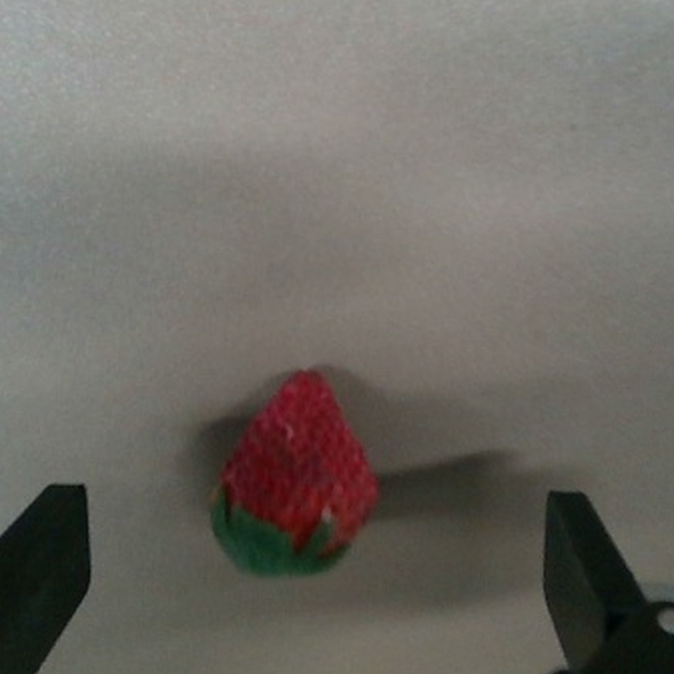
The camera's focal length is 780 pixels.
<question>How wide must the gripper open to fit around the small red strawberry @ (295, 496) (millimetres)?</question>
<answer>~30 mm</answer>
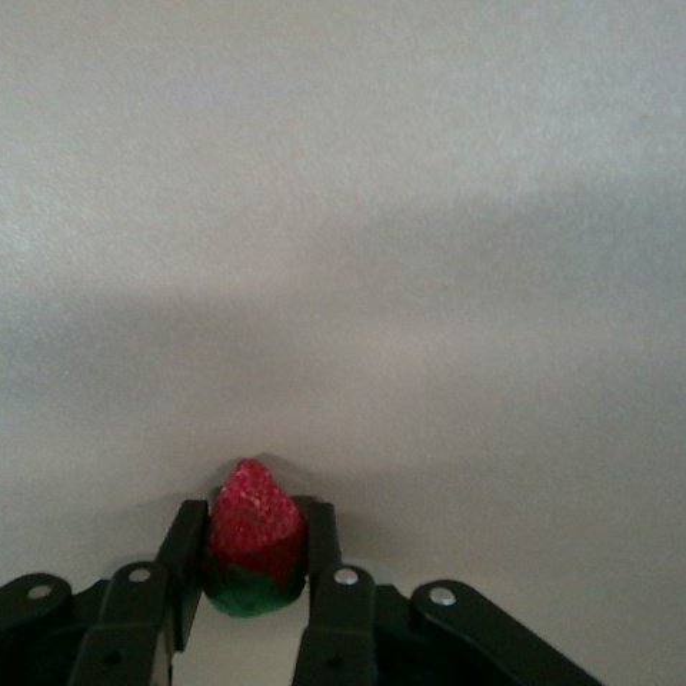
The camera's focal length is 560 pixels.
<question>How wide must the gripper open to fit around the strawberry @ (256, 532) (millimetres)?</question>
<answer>~26 mm</answer>
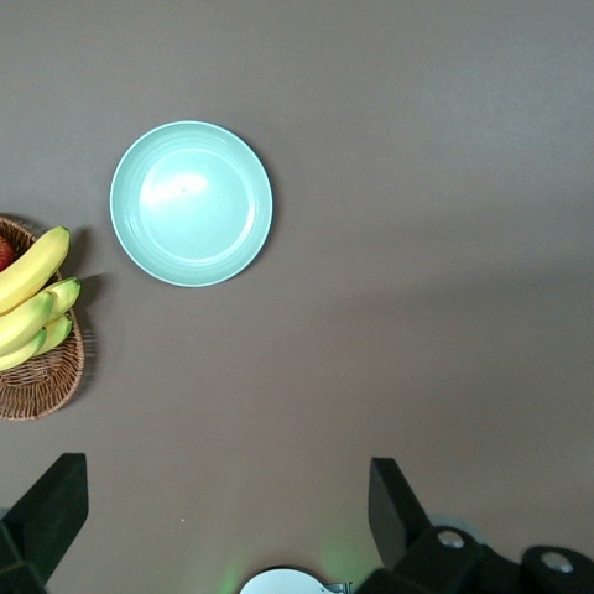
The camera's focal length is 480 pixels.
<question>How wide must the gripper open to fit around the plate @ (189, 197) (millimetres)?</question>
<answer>~197 mm</answer>
